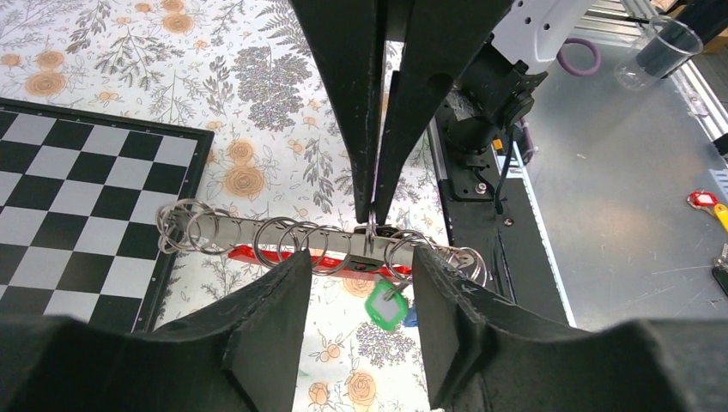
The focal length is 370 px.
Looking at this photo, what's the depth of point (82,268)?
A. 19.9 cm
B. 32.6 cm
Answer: B.
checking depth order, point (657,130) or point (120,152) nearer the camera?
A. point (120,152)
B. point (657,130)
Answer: A.
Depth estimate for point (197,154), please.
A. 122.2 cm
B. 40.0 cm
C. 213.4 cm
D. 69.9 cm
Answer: B.
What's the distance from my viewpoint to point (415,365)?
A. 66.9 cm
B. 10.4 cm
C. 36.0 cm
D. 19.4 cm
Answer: C.
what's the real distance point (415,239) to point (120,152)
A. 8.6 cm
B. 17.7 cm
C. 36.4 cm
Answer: C.
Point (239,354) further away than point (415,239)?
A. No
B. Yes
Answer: A.
